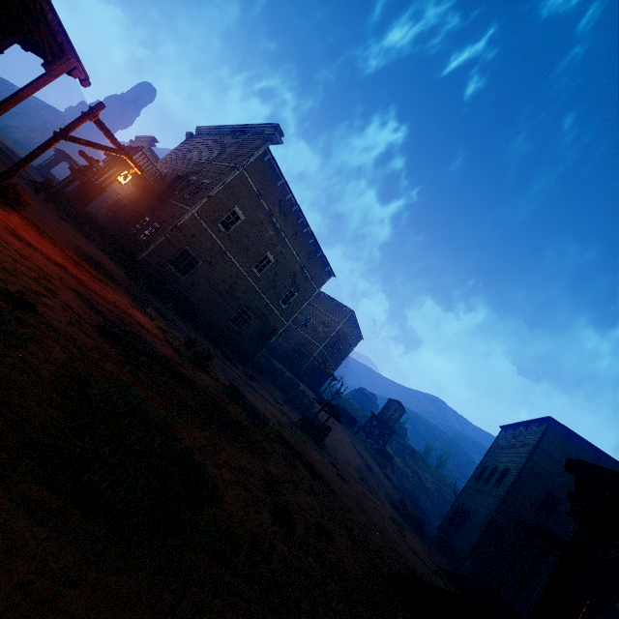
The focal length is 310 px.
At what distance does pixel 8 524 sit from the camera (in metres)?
1.58

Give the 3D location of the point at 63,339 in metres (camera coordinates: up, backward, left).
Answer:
(-0.38, -3.83, 3.04)

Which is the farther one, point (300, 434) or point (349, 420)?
point (349, 420)

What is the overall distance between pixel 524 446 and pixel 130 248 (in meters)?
28.4

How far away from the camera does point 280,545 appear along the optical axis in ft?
11.5

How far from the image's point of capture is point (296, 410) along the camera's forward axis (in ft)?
87.7

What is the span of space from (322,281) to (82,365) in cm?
2388

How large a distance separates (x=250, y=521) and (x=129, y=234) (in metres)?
20.7

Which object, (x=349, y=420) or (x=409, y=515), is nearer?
(x=409, y=515)

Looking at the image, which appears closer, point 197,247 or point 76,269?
point 76,269

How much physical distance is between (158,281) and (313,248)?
11.9 meters

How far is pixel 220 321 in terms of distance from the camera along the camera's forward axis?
71.7 feet

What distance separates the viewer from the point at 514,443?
22.9m

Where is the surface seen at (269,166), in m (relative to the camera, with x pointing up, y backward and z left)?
(9.13, -19.80, 2.57)

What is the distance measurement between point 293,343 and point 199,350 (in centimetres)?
2984

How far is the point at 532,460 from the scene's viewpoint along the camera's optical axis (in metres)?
19.4

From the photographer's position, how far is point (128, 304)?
945 centimetres

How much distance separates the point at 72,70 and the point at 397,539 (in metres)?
16.7

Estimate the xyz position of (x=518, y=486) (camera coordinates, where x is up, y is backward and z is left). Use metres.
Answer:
(-10.90, -19.00, -12.85)

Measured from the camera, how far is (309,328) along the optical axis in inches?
1572

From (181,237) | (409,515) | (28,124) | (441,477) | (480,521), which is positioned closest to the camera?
(181,237)

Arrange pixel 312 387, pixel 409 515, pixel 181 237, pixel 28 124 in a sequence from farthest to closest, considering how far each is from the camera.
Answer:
pixel 28 124, pixel 312 387, pixel 409 515, pixel 181 237

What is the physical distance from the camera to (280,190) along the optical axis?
2097 centimetres
